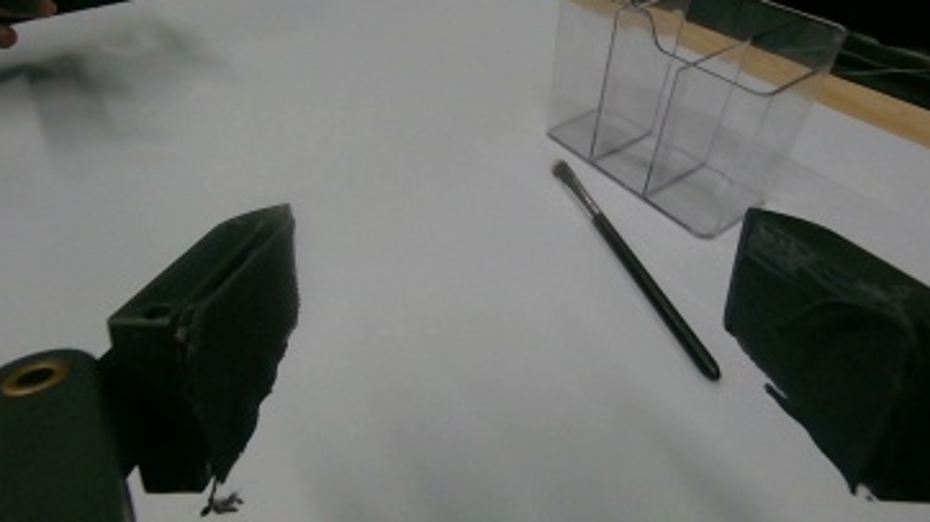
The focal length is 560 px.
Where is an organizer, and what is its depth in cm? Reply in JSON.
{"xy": [694, 65], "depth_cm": 25.6}
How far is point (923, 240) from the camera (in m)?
0.292
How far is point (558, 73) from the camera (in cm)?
33.2
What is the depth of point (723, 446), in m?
0.207
